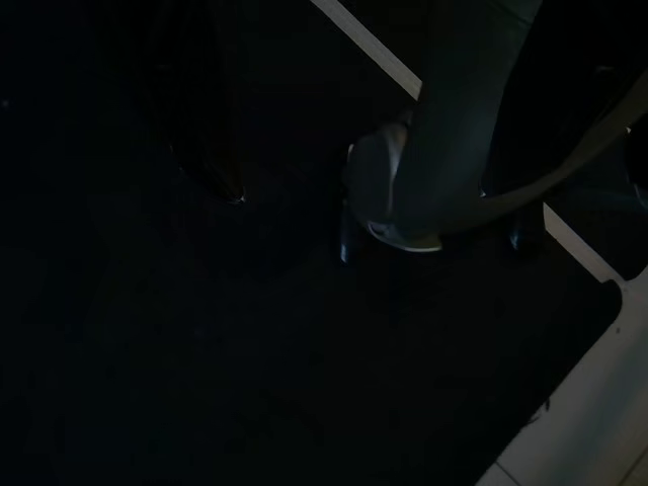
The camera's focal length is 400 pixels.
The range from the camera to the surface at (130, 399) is 57 cm.
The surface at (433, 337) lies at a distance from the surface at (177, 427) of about 40 cm.
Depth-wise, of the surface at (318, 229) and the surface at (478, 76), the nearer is the surface at (478, 76).
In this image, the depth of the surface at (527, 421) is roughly 63 cm.
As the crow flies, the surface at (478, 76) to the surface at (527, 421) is 64 cm.
